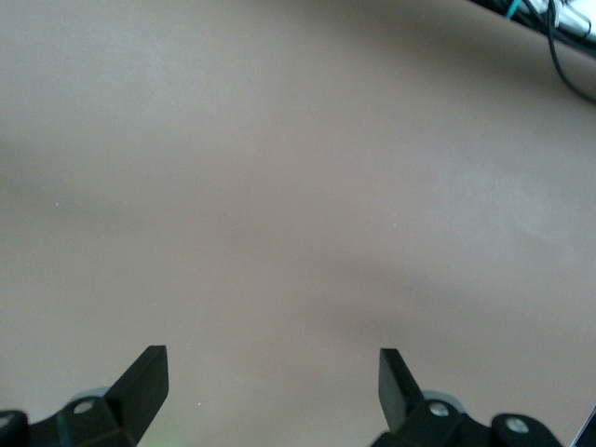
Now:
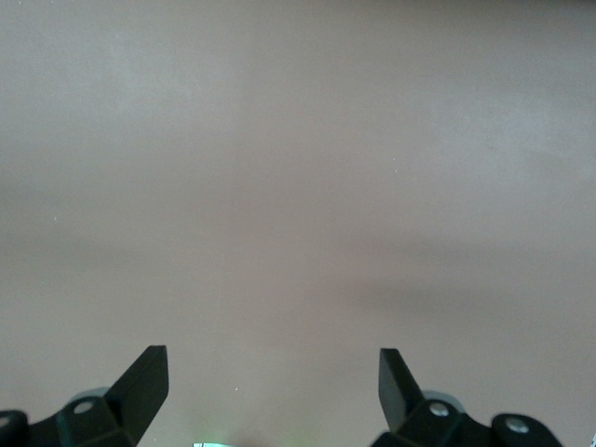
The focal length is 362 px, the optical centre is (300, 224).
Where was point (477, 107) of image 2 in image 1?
[480, 182]
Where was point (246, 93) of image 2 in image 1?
[269, 124]
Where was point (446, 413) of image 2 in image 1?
on the gripper
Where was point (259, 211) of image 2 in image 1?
[258, 237]
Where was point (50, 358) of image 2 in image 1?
[17, 340]
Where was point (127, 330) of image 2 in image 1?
[102, 326]
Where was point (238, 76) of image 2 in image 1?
[266, 107]
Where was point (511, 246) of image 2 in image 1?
[487, 316]
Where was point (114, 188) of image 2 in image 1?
[122, 187]
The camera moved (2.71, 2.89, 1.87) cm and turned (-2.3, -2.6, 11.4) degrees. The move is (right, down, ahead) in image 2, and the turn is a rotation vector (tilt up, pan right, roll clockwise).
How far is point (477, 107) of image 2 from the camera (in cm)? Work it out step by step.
Match in image 1: (480, 182)
Lens distortion: small
Corrected for the turn = (480, 182) rotated by (2.3, 2.6, -11.4) degrees = (489, 129)
Parallax in y = 129 − 107 = 22 px
Pixels from centre = 129 − 224 = -95 px
Depth = (focal length × move down − pixels from centre × move ahead) ÷ parallax = (362 × 2.89 − (-95) × 1.87) ÷ 22 = (1046.18 − (-177.65)) ÷ 22 = 1223.83 ÷ 22 = 55.6 cm
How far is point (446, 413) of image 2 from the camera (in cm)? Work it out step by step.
Match in image 1: it moves with the camera, so can't triangulate
Depth by eye ≈ 10.2 cm
